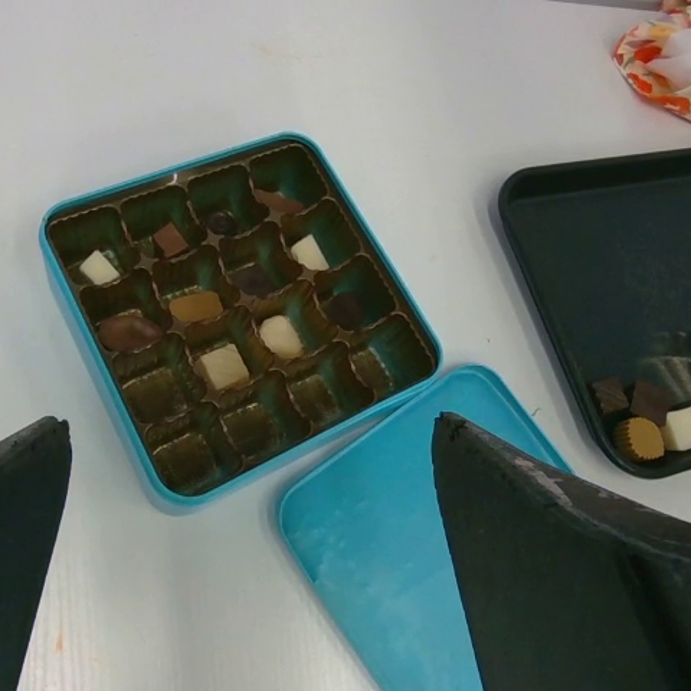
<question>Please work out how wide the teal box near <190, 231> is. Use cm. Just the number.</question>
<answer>18.7</answer>
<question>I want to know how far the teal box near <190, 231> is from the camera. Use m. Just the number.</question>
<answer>0.380</answer>
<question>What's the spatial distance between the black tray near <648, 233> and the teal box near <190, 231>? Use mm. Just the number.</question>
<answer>380</answer>
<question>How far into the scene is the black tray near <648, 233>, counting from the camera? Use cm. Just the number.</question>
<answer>50.2</answer>
